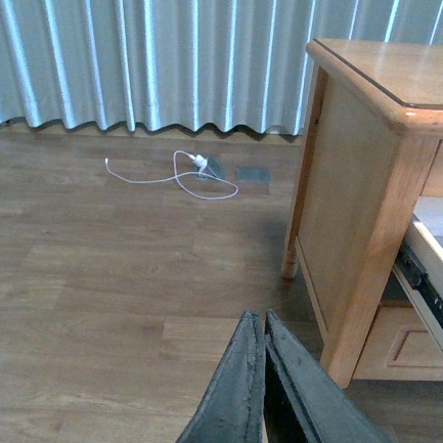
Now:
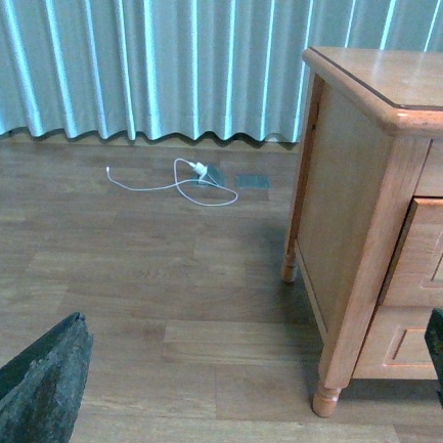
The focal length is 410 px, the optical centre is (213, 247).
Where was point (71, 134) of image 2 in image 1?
[69, 125]
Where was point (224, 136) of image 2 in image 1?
[225, 128]
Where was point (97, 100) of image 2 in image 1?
[96, 90]
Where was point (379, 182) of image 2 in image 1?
[384, 183]
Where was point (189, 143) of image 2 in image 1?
[189, 135]
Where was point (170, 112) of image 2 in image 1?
[170, 103]
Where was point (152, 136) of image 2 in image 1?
[152, 127]
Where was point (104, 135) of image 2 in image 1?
[103, 126]
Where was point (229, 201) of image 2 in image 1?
[229, 194]
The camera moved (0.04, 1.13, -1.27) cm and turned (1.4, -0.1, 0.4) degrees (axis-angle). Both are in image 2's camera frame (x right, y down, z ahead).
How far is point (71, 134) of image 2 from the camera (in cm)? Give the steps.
Match in image 1: (69, 125)
Lens distortion: small
With the camera's turn undone = (69, 125) rotated by (-1.4, 0.1, -0.4) degrees = (70, 137)
Shift in y = 137 - 134 = 3 px, too small to triangulate
Depth by eye ≈ 164.7 cm
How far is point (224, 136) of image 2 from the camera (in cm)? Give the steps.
Match in image 1: (225, 128)
Lens distortion: small
With the camera's turn undone = (225, 128) rotated by (-1.4, 0.1, -0.4) degrees = (225, 139)
Shift in y = 139 - 136 = 3 px, too small to triangulate
Depth by eye ≈ 166.8 cm
